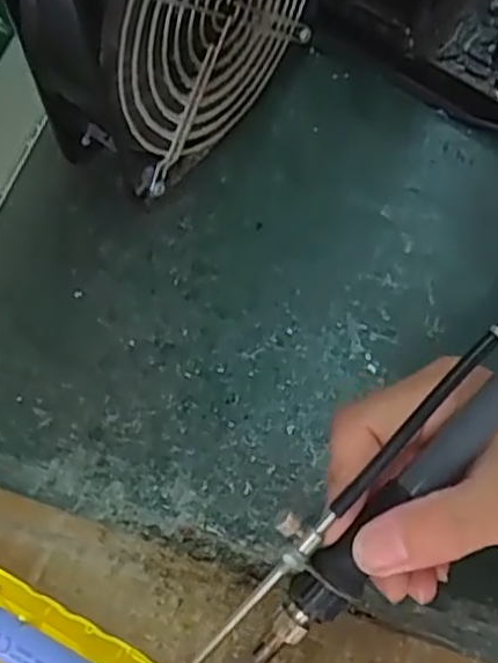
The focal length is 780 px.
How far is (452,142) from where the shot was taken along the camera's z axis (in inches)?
16.11

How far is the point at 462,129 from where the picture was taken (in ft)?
1.357

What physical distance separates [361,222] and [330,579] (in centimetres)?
20.6

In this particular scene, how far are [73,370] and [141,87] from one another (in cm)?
12.6

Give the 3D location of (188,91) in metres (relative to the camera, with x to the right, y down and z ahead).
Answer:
(-0.027, -0.102, 0.356)

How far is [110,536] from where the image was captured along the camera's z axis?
1.066 ft

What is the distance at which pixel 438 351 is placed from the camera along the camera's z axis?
0.371m

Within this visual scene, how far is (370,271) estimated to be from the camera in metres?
0.385

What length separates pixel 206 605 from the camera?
311 mm

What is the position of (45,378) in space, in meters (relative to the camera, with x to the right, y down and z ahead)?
(-0.094, 0.023, 0.360)

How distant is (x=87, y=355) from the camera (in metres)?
0.365

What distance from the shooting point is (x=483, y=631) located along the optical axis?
12.21 inches

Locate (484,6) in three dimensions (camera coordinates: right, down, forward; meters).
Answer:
(0.121, -0.163, 0.424)

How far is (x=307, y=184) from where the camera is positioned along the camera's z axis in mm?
409
